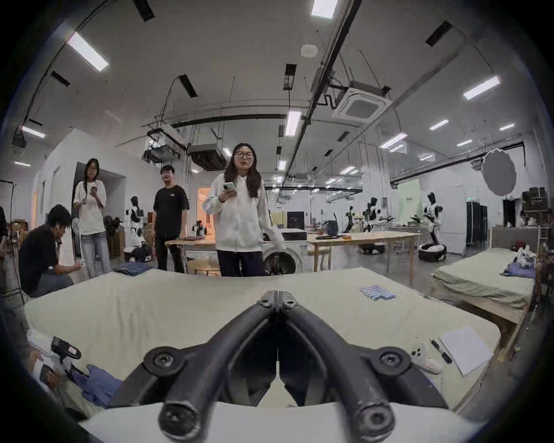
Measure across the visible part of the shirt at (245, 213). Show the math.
Actual size ≈ 43.7 cm
Opposite edges: (215, 224), (268, 206)
Size in pixels = √((268 − 215)² + (224 − 206)²) = 56 px
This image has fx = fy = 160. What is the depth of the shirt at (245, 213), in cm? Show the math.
Distance from the camera = focal length × actual size / size in pixels = 160 × 43.7 / 56 = 124.9 cm
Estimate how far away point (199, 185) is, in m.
6.441
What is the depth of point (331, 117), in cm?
597.3
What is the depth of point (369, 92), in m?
2.163
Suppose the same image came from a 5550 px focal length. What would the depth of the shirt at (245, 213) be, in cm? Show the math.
Distance from the camera = focal length × actual size / size in pixels = 5550 × 43.7 / 56 = 4331.0 cm
